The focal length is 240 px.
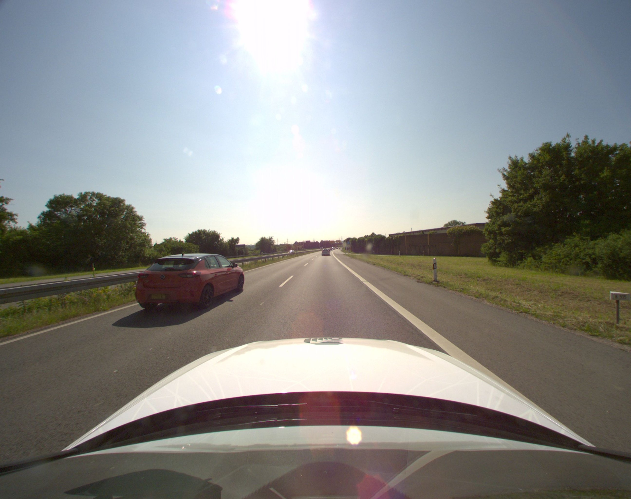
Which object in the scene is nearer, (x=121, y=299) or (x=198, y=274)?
(x=121, y=299)

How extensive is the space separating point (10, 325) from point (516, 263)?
1140 inches

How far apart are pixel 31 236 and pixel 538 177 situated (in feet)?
172

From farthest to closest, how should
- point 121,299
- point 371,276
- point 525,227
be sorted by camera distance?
point 525,227
point 371,276
point 121,299

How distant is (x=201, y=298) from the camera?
5904 millimetres

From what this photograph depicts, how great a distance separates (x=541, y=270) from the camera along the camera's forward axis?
1807 centimetres

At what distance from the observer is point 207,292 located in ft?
20.7

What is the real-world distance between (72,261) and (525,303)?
134 ft

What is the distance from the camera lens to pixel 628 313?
5711 millimetres

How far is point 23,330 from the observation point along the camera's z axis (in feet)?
15.8

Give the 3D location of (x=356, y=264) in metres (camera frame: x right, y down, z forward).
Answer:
(3.28, 1.51, 21.48)

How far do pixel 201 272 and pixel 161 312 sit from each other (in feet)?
5.68

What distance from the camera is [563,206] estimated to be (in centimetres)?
1886

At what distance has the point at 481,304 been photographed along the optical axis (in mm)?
6187

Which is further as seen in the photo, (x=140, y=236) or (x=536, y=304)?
(x=140, y=236)

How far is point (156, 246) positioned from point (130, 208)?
810 centimetres

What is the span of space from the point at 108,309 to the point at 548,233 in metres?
27.9

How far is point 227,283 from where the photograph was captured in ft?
24.8

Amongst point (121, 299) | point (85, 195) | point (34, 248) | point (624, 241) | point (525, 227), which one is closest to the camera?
point (121, 299)

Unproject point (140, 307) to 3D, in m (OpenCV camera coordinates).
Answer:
(-3.22, 1.05, 4.23)

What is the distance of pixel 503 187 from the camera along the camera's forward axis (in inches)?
1055

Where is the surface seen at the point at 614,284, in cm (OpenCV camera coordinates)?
(1427, 173, 1143)
